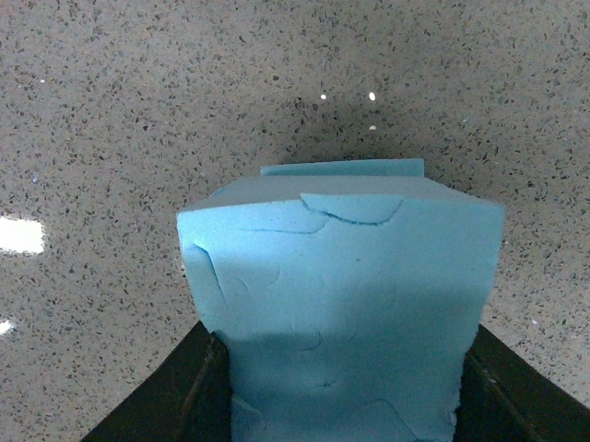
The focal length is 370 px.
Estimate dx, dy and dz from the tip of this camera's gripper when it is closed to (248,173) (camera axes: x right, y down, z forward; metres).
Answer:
(-0.034, -0.046, 0.090)

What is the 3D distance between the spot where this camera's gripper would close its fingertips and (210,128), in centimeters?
12.3

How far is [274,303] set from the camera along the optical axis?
74 mm

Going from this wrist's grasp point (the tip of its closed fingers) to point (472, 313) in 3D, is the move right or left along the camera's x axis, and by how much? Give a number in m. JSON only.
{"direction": "right", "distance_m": 0.025}

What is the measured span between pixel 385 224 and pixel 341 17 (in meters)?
0.15

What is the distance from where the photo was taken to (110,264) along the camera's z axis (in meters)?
0.20

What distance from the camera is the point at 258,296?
0.07m

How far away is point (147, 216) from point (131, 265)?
29 mm

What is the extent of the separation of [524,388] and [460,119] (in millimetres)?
152

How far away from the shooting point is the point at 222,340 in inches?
2.94

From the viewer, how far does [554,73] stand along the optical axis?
181 mm

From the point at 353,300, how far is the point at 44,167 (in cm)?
19.4

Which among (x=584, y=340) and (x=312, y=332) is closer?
(x=312, y=332)

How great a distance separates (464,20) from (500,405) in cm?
18.2

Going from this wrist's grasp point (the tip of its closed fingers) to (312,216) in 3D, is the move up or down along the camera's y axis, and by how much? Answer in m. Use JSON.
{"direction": "up", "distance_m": 0.020}

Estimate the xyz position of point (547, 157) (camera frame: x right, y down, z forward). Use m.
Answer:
(0.129, -0.036, 0.187)

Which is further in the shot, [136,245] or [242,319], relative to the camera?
[136,245]

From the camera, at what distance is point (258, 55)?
0.18 meters

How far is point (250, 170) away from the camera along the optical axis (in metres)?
0.19

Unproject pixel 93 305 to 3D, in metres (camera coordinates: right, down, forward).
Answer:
(-0.112, 0.044, 0.204)

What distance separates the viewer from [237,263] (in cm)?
7.3

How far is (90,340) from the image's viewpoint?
0.679 ft

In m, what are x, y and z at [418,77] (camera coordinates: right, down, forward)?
(0.062, -0.074, 0.182)

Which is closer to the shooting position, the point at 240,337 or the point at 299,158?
the point at 240,337

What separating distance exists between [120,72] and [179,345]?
16.6 cm
